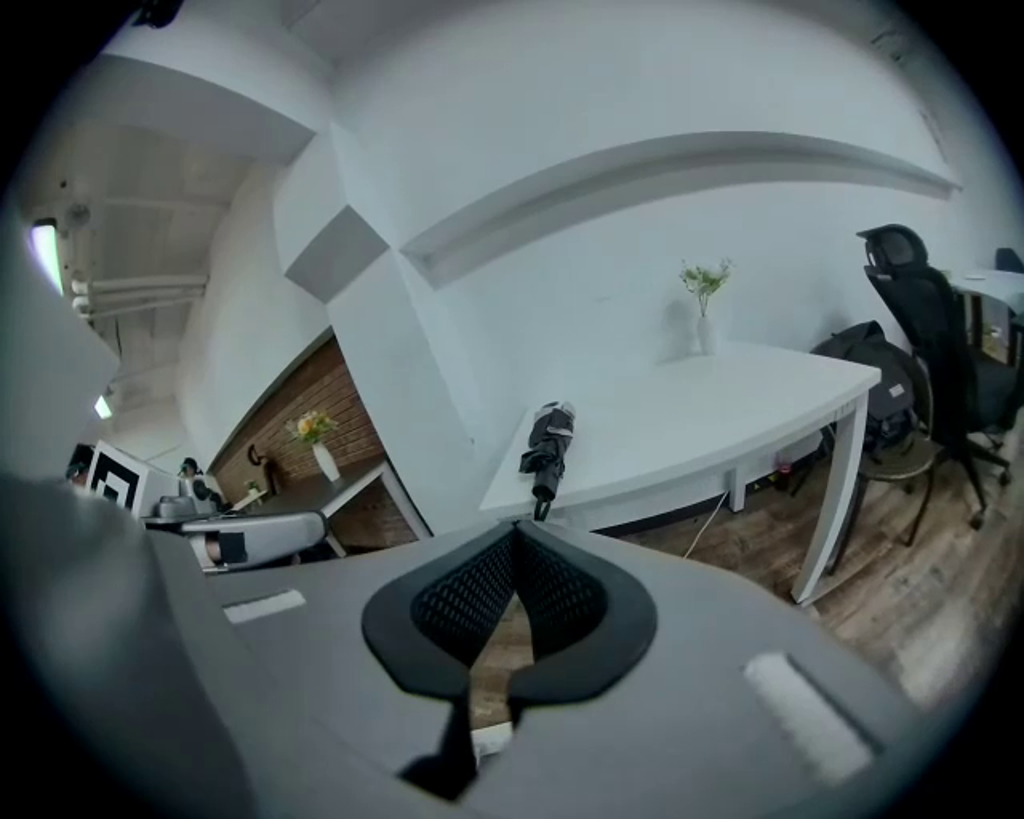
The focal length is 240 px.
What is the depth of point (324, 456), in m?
1.046
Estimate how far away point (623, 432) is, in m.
0.464
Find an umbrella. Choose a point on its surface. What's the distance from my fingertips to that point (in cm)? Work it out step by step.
Where the fingertips would meet: at (499, 519), depth ≈ 10.7 cm
Umbrella: at (548, 450), depth ≈ 39.5 cm
Forward = object depth - fingertip depth = 39.5 - 10.7 = 28.8 cm
Right of the fingertips ≈ 6.2 cm
Down from the fingertips ≈ 2.1 cm
Distance = sqrt(forward^2 + right^2 + down^2) = sqrt(28.8^2 + 6.2^2 + 2.1^2) = 29.5 cm
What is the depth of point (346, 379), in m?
1.154
